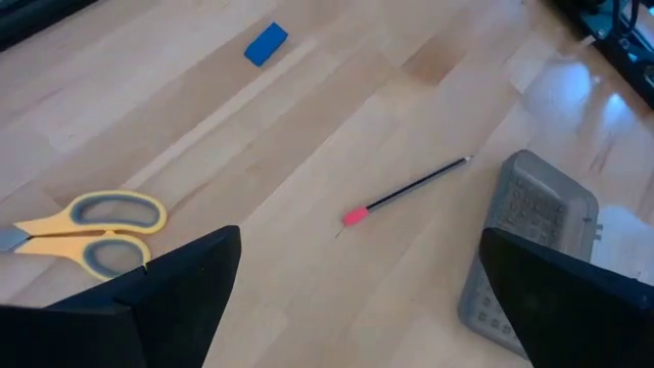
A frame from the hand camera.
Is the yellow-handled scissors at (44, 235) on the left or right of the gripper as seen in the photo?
left
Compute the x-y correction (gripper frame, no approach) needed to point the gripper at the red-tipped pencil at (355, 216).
right 14 mm, then down 85 mm
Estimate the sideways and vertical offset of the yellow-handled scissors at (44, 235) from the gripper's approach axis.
left 230 mm, then down 65 mm
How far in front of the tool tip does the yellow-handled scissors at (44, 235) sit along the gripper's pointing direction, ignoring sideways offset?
127 mm
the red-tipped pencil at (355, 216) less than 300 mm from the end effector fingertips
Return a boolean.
true
